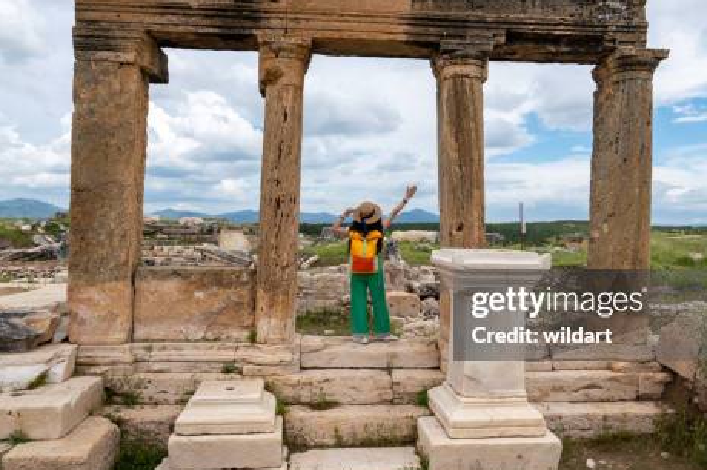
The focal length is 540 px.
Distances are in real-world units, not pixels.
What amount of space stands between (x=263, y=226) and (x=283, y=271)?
515 millimetres

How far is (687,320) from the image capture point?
584cm

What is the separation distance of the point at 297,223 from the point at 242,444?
2281mm

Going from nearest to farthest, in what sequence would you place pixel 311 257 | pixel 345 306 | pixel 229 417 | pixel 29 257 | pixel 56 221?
pixel 229 417, pixel 345 306, pixel 311 257, pixel 29 257, pixel 56 221

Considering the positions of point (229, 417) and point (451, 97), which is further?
point (451, 97)

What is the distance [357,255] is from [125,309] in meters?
2.53

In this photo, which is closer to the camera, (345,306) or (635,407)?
(635,407)

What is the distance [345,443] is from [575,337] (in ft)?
9.81

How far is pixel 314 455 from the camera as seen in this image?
4945mm

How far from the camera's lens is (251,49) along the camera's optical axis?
20.2ft

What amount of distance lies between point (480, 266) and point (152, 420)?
10.9ft

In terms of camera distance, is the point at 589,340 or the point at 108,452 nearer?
the point at 108,452

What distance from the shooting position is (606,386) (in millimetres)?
5649

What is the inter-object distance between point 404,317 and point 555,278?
2.84 meters

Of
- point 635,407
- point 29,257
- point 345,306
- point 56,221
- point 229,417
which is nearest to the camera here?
point 229,417

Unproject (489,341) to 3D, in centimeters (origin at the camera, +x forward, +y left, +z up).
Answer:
(479, -121, -94)

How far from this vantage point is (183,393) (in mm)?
5465

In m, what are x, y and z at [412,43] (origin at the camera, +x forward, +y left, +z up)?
(5.88, -0.66, 2.13)

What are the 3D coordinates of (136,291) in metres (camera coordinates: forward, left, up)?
(5.87, 2.32, -0.59)

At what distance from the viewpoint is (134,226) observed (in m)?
5.79

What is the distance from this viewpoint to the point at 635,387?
224 inches

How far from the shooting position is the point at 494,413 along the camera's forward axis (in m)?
4.63

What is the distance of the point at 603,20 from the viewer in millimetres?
5927
